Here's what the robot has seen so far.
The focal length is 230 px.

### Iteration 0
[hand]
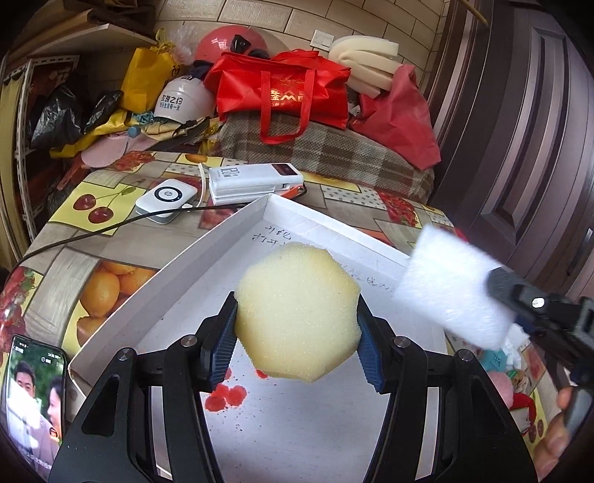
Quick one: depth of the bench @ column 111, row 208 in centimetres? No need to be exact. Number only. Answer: 23

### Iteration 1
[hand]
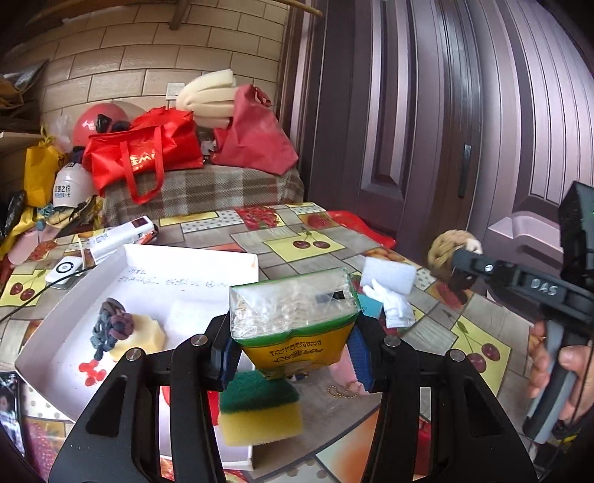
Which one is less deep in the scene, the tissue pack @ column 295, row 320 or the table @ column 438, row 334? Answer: tissue pack
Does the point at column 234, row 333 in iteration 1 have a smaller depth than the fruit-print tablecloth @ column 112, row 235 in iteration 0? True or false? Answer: true

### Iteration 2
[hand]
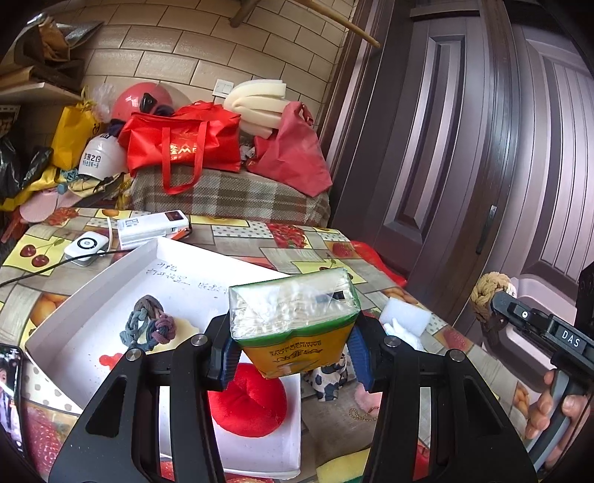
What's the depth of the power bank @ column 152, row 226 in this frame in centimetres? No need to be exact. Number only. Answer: 37
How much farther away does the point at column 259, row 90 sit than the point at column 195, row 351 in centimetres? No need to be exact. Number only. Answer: 60
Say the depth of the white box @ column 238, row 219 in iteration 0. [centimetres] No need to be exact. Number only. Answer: 25

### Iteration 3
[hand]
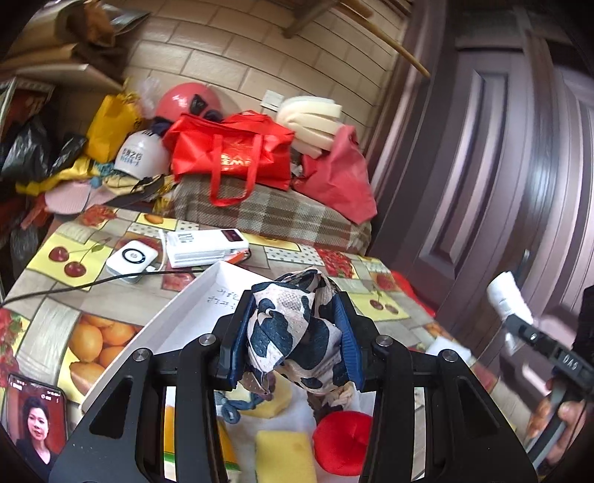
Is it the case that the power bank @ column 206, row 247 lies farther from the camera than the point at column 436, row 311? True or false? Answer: false
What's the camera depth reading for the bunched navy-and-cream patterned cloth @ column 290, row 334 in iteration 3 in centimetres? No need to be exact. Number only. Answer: 8
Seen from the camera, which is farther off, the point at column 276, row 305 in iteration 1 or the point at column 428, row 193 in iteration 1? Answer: point at column 428, row 193 in iteration 1

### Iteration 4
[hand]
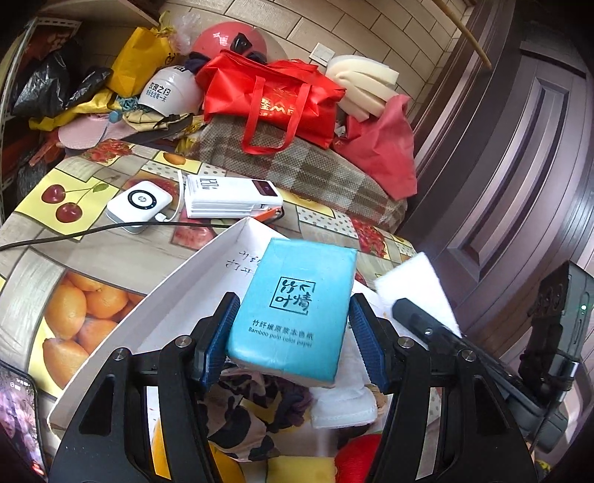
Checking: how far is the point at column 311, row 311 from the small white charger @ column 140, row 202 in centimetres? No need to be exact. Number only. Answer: 26
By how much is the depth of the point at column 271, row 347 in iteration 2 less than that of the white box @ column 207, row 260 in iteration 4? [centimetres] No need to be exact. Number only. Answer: 14
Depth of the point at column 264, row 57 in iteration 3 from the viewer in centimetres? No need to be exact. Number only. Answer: 76
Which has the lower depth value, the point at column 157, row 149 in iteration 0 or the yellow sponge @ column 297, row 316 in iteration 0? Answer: yellow sponge @ column 297, row 316 in iteration 0
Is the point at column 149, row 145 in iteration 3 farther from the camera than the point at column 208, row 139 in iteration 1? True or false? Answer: false
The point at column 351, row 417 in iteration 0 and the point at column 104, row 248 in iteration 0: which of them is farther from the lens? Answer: point at column 104, row 248 in iteration 0
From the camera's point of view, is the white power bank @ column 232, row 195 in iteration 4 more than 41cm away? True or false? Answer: false
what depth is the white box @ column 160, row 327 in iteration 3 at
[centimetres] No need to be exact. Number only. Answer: 19
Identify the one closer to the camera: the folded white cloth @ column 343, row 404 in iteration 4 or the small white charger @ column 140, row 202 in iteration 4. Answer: folded white cloth
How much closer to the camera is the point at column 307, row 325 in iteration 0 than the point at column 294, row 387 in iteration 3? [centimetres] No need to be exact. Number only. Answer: 12
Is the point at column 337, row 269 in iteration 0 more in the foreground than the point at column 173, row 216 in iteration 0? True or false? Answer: true
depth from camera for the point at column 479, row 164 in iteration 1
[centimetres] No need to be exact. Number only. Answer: 41
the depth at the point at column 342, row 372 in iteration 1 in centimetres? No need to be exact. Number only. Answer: 20
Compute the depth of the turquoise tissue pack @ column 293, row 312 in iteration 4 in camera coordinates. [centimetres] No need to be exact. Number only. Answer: 9
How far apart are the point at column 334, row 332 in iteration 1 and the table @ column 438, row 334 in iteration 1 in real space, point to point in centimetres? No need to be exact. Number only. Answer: 27
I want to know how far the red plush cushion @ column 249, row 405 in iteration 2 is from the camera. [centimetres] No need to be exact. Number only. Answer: 14
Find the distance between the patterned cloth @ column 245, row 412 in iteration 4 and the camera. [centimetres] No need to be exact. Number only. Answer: 9
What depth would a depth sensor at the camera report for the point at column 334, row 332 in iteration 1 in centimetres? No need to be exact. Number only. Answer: 9
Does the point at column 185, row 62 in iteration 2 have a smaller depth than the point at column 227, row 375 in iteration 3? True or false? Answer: false
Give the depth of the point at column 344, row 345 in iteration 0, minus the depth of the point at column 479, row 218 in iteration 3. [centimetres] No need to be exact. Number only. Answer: -56
